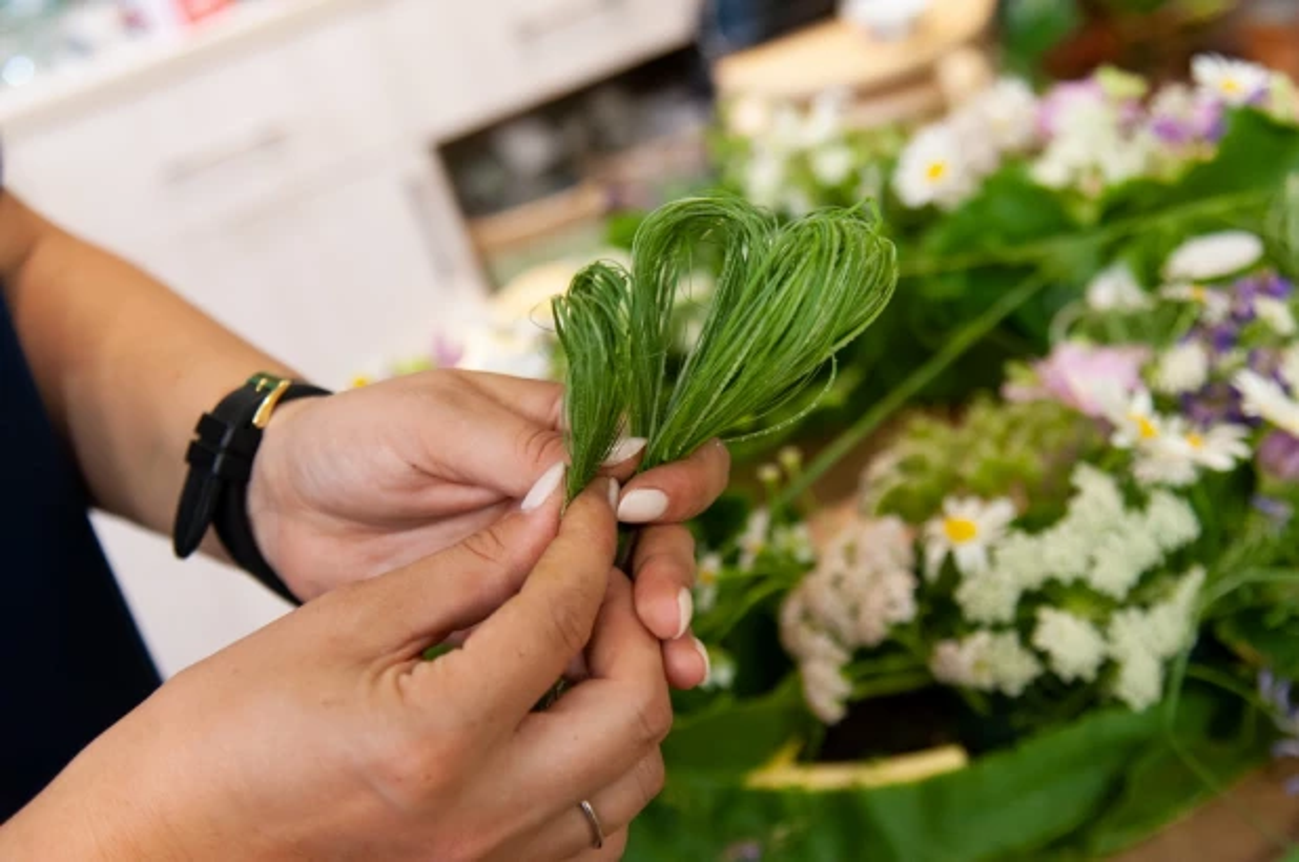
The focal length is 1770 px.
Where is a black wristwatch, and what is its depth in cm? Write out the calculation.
Pixel: (232, 474)
Edge pixels: (225, 549), (253, 375)
Size in pixels = sqrt((253 - 225)**2 + (549 - 375)**2) = 176 px
True size ~ 4.9 cm
Depth = focal length * true size / size in pixels = 1770 * 4.9 / 176 = 49.3 cm
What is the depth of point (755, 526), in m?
0.532
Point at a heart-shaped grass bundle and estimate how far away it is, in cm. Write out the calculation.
Pixel: (738, 329)
Edge pixels: (566, 408), (877, 232)
Size in pixels = sqrt((877 - 566)**2 + (408 - 232)**2) = 357 px
True size ~ 8.6 cm
Depth = focal length * true size / size in pixels = 1770 * 8.6 / 357 = 42.6 cm
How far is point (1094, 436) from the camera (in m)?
0.526
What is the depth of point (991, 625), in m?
0.495
